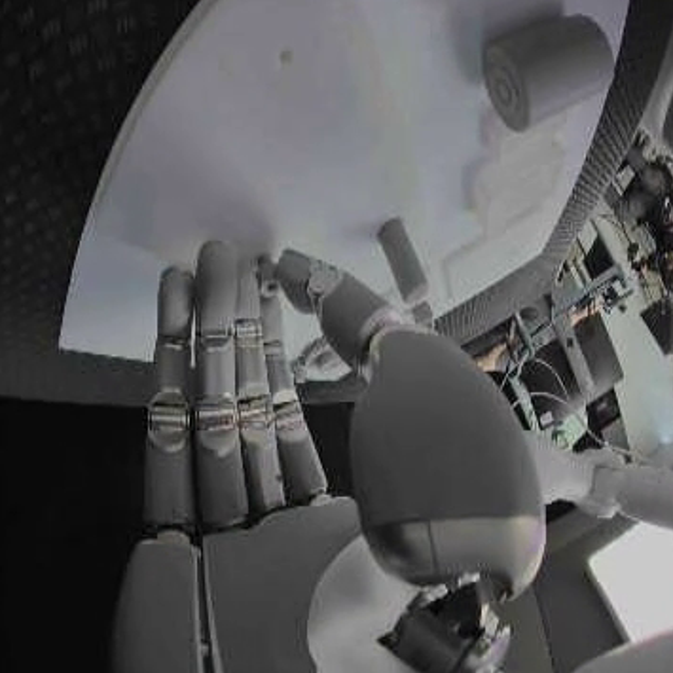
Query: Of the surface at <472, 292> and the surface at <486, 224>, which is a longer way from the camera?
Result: the surface at <472, 292>
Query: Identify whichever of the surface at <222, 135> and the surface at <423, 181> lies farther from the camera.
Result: the surface at <423, 181>
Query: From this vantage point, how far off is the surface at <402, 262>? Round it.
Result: 5 inches
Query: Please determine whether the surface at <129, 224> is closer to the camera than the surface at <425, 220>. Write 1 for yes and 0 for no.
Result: 1
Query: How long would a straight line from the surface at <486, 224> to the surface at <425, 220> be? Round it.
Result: 3 inches
